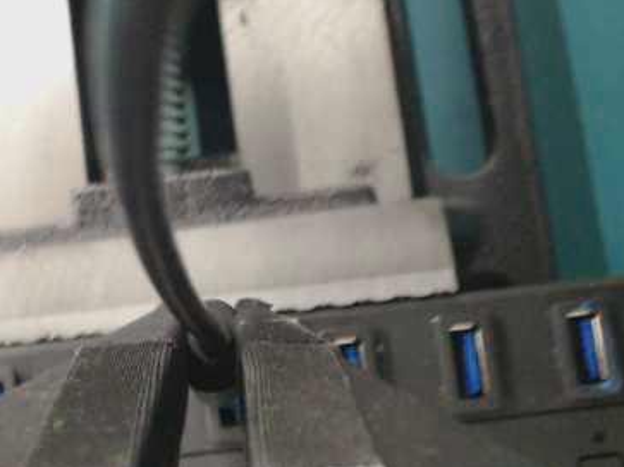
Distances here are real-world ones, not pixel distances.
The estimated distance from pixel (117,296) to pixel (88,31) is 76 millimetres.
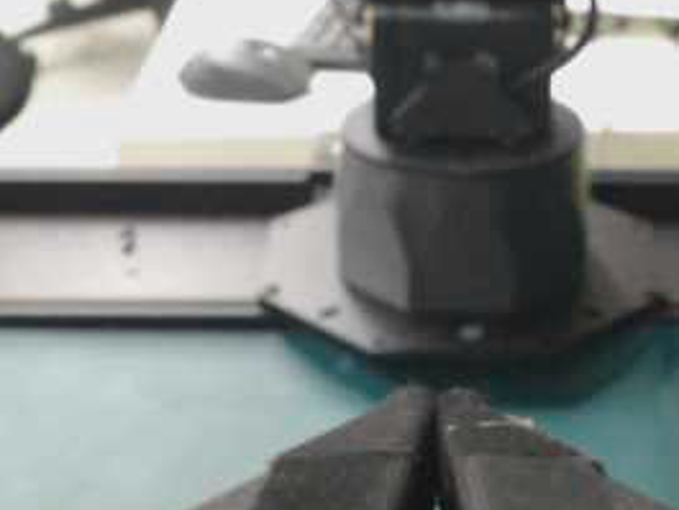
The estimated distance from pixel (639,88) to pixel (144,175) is 380 millimetres.
